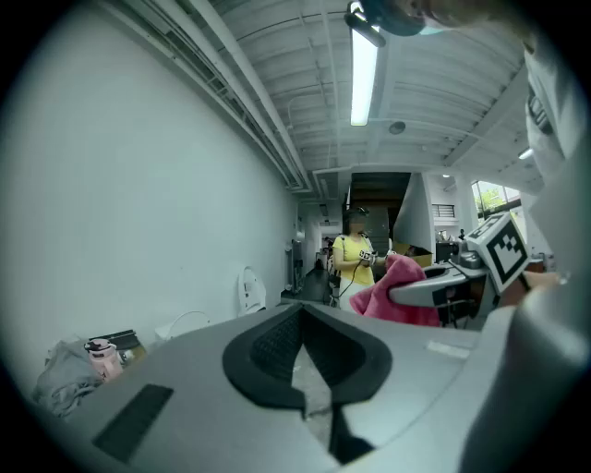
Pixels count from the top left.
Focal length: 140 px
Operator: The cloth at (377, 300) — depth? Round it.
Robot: 18 centimeters.
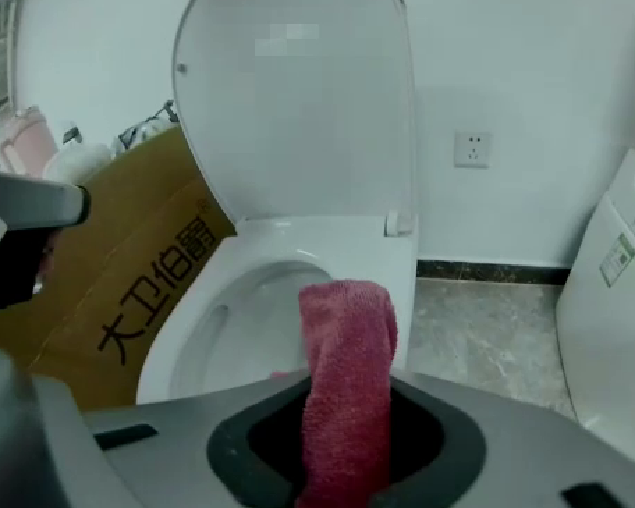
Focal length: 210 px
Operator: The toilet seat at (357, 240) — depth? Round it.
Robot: 29 centimeters.
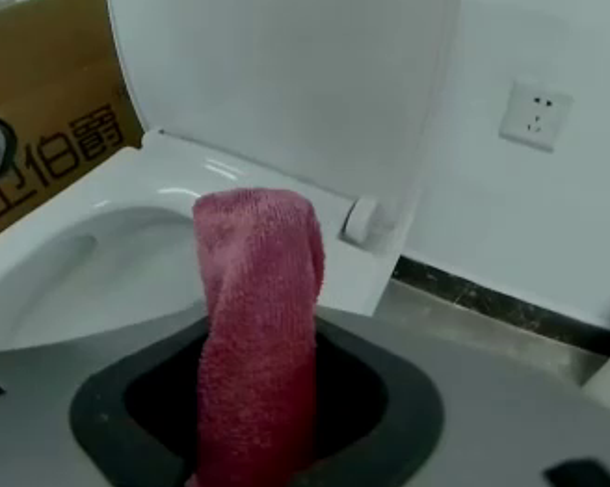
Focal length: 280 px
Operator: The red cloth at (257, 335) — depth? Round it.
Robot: 8 centimeters.
